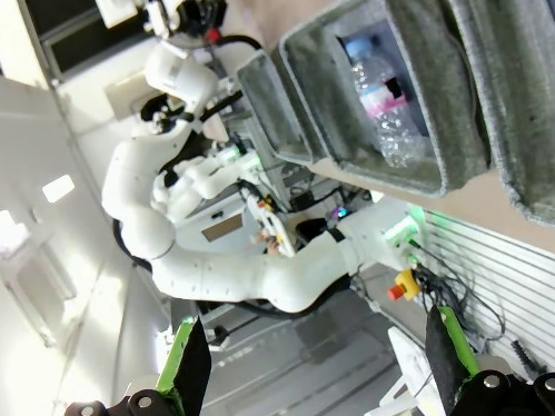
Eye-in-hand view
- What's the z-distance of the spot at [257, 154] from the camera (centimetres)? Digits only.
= 219.6
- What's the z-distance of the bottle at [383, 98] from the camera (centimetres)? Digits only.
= 45.2
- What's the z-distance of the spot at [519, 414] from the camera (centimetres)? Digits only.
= 8.0
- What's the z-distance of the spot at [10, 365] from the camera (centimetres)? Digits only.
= 187.1
